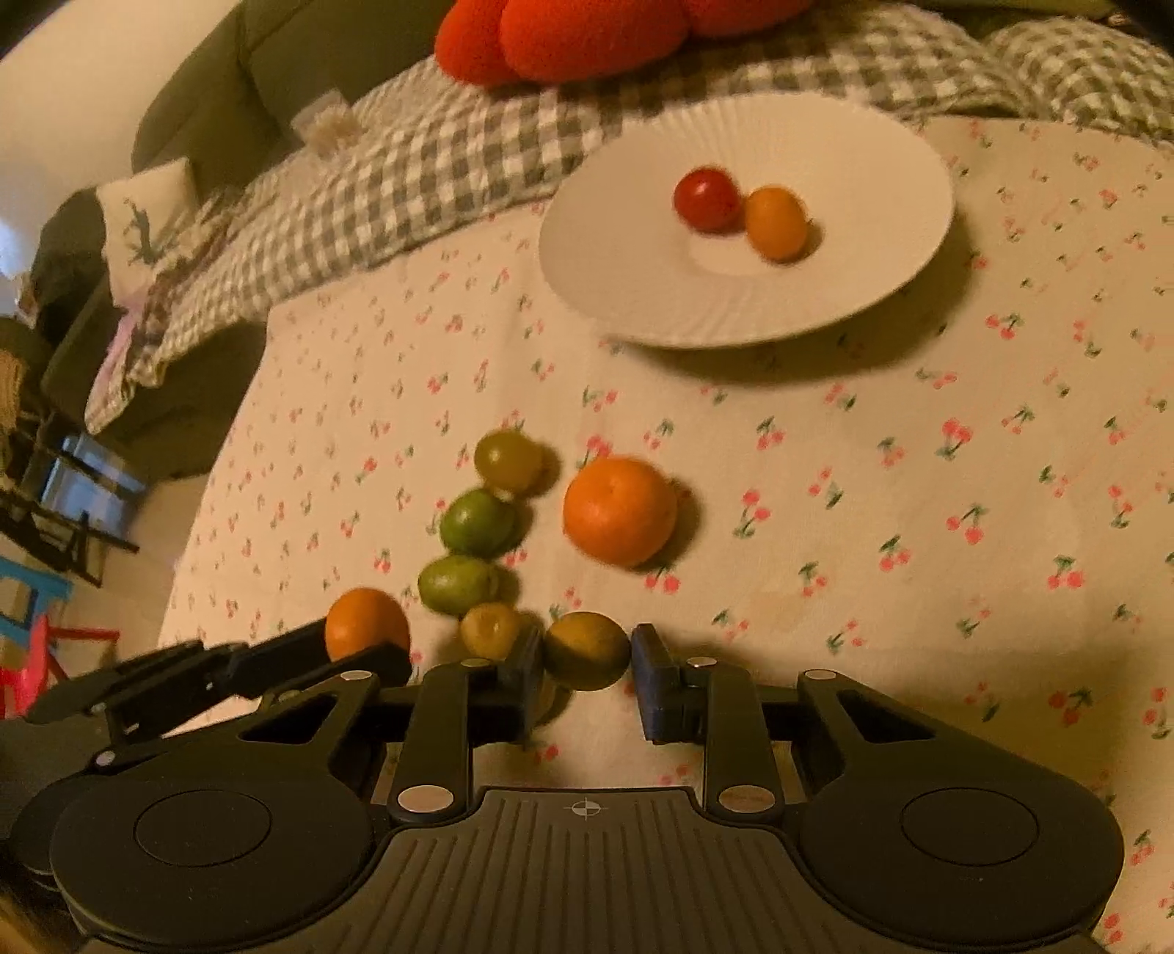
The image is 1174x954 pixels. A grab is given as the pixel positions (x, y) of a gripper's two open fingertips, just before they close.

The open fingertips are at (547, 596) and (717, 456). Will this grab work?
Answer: Yes

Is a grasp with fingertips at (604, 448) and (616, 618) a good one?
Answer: Yes

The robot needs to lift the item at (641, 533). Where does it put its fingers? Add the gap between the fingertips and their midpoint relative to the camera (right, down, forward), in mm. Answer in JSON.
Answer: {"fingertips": [[568, 578], [690, 467]], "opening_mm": 63, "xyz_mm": [15, 6, 209]}

